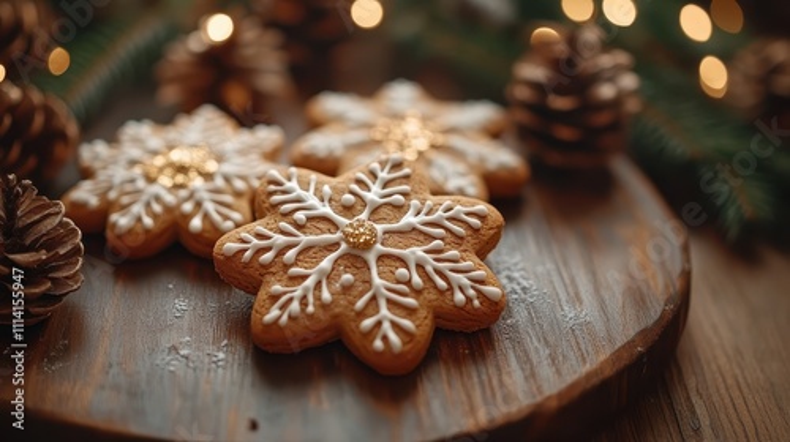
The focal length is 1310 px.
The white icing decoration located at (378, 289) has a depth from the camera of 37.4 centimeters.
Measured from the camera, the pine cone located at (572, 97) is 44.8 centimeters away.
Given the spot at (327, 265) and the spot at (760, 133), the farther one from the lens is the spot at (760, 133).
